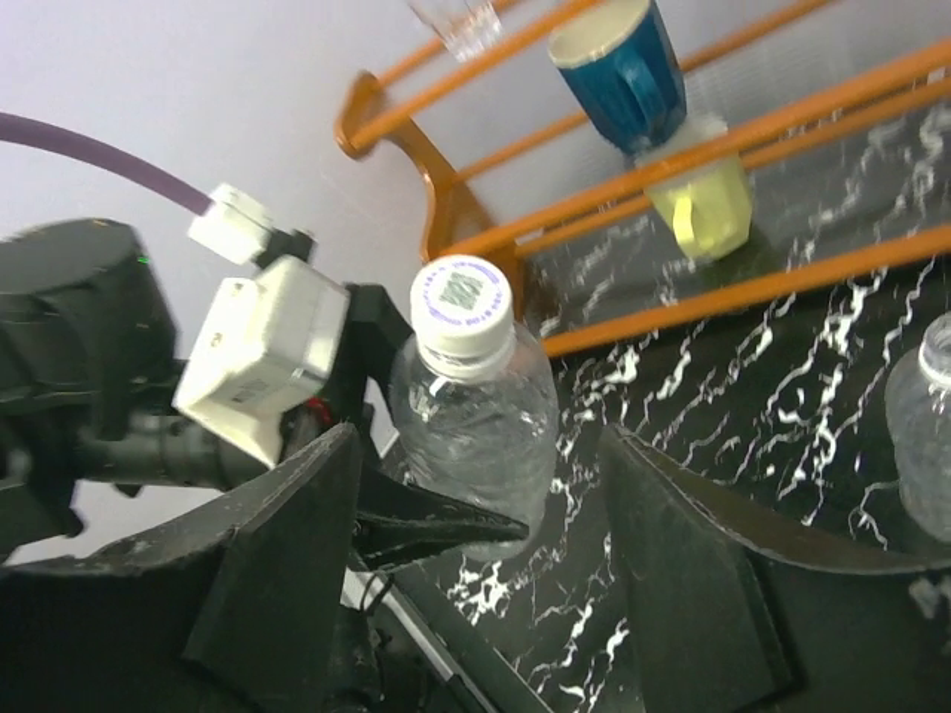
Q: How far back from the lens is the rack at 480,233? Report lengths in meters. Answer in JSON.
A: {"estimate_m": 0.609}
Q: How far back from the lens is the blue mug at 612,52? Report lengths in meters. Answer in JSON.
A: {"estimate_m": 0.407}
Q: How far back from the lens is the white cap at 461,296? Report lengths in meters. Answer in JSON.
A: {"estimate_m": 0.170}
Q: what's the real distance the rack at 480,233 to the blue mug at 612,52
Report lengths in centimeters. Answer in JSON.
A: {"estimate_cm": 23.8}
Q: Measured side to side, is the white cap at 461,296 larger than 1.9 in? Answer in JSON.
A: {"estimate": false}
